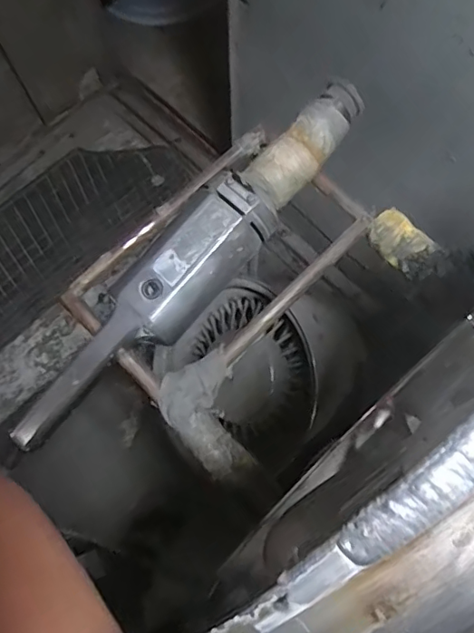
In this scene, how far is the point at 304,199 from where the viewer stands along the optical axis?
3.649 feet

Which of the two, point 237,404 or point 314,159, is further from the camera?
point 237,404

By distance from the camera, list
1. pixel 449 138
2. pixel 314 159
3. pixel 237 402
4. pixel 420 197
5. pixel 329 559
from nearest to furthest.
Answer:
pixel 329 559
pixel 314 159
pixel 449 138
pixel 420 197
pixel 237 402

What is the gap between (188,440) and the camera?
523mm

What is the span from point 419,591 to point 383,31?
2.210 feet

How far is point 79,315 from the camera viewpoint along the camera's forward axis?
22.41 inches

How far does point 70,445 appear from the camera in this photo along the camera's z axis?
1.192m

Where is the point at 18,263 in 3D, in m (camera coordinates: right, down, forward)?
(-0.563, -0.138, 1.345)

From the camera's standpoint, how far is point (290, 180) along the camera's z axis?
22.58 inches

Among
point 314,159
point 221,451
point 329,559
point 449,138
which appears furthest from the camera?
point 449,138

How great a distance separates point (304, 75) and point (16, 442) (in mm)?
663

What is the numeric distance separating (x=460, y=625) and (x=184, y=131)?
1368 mm

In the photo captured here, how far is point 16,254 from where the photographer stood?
4.387ft

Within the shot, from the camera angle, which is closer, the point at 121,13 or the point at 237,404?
the point at 237,404

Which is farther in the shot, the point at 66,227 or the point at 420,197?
the point at 66,227

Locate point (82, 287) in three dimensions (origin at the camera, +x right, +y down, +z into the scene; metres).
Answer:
(-0.173, -0.033, 0.588)

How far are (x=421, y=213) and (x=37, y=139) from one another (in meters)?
1.062

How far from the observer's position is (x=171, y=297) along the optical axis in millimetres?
525

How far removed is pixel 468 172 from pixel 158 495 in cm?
86.3

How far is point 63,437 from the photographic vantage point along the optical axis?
1200 millimetres

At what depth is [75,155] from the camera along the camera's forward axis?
137.8 cm

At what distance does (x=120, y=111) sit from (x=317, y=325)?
90.4 centimetres

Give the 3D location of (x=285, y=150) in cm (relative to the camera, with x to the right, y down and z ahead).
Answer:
(5.3, -18.4, 57.0)
